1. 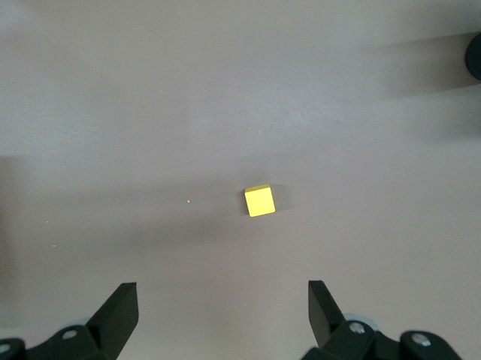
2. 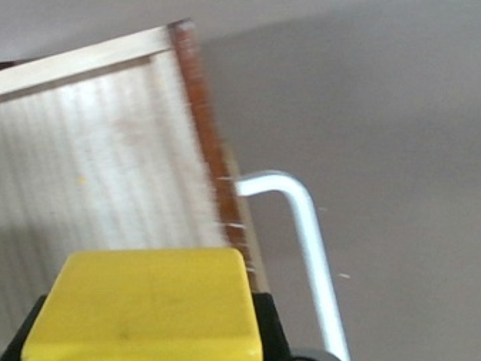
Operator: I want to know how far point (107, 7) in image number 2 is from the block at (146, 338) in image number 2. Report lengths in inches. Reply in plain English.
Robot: Point (107, 7) in image number 2 and the block at (146, 338) in image number 2 sit about 12 inches from each other.
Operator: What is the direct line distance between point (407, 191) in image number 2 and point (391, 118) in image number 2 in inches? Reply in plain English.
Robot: Point (407, 191) in image number 2 and point (391, 118) in image number 2 sit about 2 inches from each other.
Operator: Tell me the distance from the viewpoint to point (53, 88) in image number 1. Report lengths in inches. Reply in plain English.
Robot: The estimated depth of point (53, 88) in image number 1 from the camera is 23 inches.
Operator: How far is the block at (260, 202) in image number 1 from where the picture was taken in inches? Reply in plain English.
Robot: The distance between the lens and the block at (260, 202) in image number 1 is 22 inches.
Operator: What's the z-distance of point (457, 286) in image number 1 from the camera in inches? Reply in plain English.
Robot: The camera's distance to point (457, 286) in image number 1 comes out to 24 inches.
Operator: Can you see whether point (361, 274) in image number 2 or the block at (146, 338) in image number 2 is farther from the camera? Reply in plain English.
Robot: From the camera's viewpoint, the farther of point (361, 274) in image number 2 and the block at (146, 338) in image number 2 is point (361, 274) in image number 2.
